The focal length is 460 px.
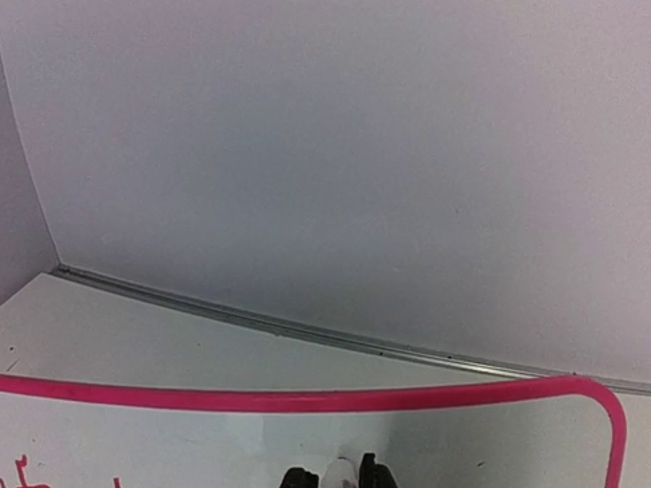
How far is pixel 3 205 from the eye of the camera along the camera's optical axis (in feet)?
2.084

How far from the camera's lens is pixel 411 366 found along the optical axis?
19.90 inches

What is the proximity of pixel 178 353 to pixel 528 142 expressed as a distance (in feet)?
1.491

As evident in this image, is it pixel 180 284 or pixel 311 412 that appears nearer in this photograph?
pixel 311 412

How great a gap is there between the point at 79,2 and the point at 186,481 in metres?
0.578

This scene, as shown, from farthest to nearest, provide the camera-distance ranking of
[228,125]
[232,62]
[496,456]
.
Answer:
[228,125] → [232,62] → [496,456]

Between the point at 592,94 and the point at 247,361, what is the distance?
0.457m

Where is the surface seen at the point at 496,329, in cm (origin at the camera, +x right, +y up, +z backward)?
(19.5, -9.7, -49.6)

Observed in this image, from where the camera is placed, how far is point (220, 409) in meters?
0.135

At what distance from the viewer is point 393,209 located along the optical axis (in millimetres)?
470

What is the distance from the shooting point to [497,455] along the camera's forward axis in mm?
130

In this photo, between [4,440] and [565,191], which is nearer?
[4,440]

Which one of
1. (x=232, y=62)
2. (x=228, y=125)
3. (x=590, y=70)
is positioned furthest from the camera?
(x=228, y=125)

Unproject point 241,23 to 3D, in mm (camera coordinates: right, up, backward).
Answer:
(-85, 221, -424)

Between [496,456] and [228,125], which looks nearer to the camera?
[496,456]

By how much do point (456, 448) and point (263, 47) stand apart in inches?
16.08

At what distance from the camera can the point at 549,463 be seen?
12.9 cm

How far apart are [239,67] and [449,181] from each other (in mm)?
243

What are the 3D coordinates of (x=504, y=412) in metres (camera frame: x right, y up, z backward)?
(0.056, -0.052, -0.131)

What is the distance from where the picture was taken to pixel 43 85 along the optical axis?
0.567 meters

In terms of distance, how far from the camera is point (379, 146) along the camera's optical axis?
44.1 centimetres

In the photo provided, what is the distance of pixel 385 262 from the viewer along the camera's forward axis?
506 millimetres

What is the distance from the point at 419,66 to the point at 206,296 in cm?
43.4
